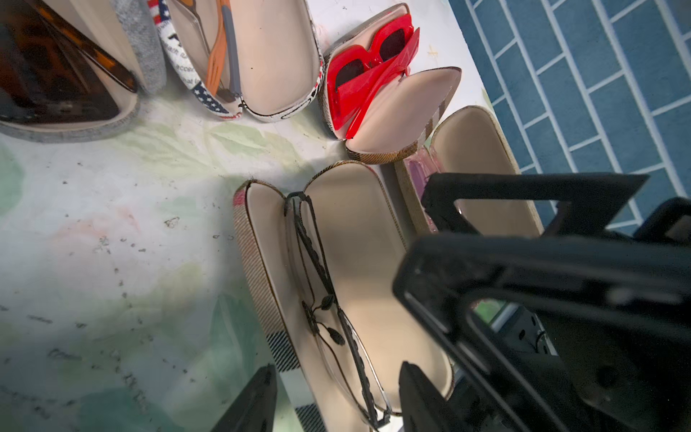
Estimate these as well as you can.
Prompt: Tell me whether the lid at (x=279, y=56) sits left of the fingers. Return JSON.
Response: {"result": true}

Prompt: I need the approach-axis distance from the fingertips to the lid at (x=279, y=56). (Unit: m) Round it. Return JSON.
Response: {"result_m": 0.12}

